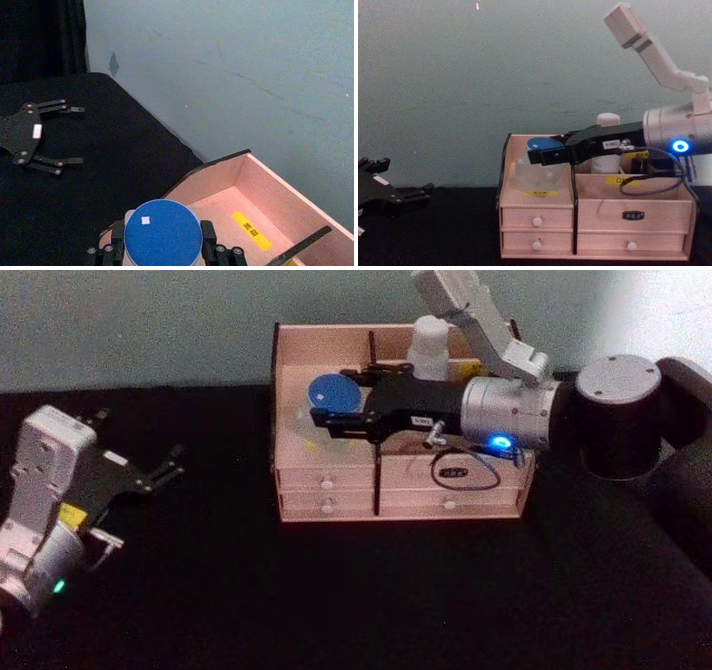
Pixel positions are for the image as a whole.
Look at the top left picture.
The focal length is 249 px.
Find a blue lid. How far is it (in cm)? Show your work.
Position in the image: (162, 236)
Edge pixels: (124, 237), (202, 237)
Size in pixels = 202 - 124 = 78 px
Real size: about 4.6 cm
Depth = focal length * real size / size in pixels = 249 * 4.6 / 78 = 14.7 cm
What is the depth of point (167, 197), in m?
0.258
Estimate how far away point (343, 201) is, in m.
0.285
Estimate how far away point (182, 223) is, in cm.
15.0
